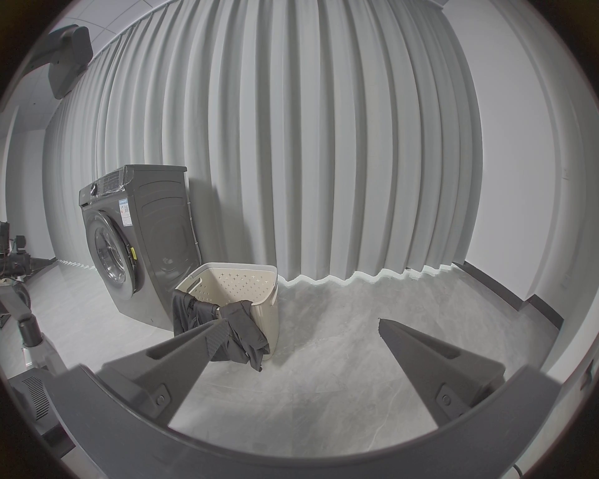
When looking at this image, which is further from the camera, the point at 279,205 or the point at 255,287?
the point at 279,205

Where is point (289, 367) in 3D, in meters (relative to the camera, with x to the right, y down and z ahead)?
(-0.043, 0.531, 0.566)

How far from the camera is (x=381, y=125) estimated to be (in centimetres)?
82.1

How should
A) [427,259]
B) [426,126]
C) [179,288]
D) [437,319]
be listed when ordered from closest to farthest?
[179,288] → [437,319] → [426,126] → [427,259]

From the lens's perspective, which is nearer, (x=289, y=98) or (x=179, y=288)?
(x=179, y=288)

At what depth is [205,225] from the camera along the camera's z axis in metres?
1.016

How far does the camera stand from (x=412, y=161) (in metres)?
0.884

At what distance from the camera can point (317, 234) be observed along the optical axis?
3.407ft

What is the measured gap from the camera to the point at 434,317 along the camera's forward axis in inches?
28.42

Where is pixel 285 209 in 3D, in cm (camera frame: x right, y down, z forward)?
(-8.3, -18.6, 97.5)

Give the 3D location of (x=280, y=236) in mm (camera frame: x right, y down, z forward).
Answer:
(-123, -19, 1067)

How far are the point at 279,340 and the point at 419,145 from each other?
4.689ft

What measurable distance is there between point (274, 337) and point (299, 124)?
115.3cm

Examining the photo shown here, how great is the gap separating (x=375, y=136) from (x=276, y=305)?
3.639 feet

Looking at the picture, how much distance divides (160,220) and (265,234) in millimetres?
607

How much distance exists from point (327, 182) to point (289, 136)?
1.168 ft

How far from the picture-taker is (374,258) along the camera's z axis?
3.671 feet

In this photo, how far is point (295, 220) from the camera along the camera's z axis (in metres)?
1.035

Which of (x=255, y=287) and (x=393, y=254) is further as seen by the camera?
(x=393, y=254)

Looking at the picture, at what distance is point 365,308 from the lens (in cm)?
88.7

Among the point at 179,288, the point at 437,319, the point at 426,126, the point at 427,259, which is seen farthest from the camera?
the point at 427,259

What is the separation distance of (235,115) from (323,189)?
2.441 ft

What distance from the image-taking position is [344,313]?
859 millimetres
